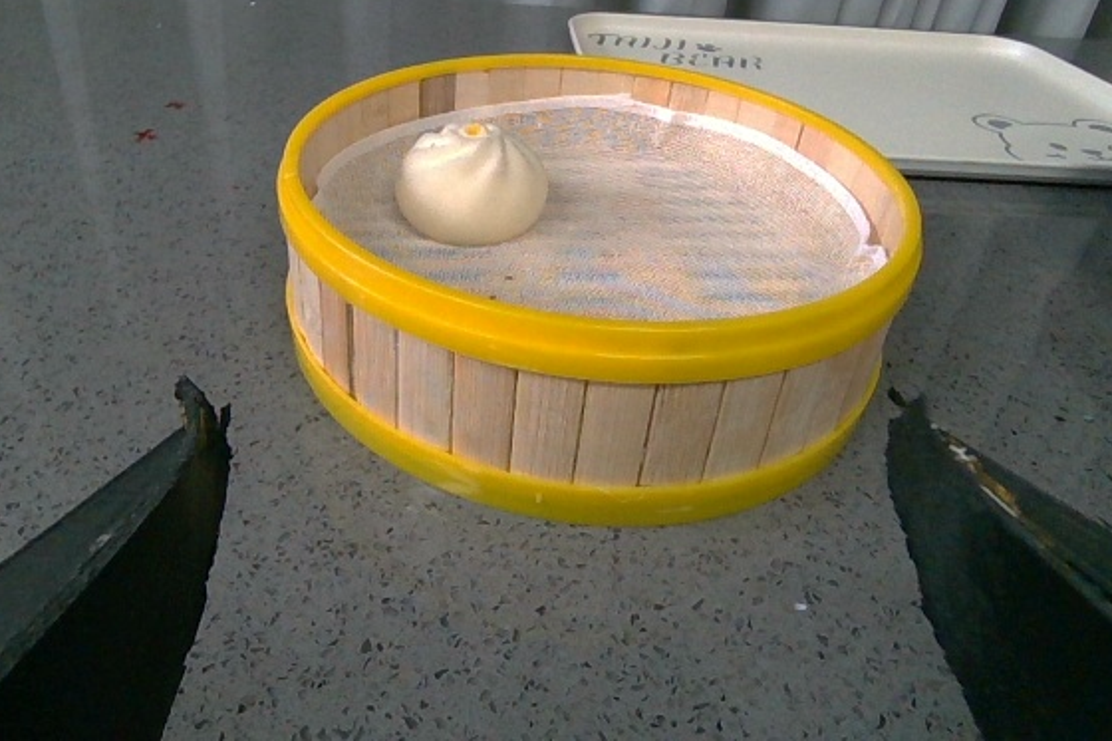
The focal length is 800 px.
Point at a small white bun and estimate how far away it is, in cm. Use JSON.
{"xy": [471, 181], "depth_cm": 28.7}
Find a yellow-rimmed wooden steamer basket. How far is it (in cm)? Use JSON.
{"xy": [600, 364], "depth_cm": 19.3}
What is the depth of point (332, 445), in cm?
24.6
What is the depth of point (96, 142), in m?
0.427
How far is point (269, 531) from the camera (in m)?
0.218
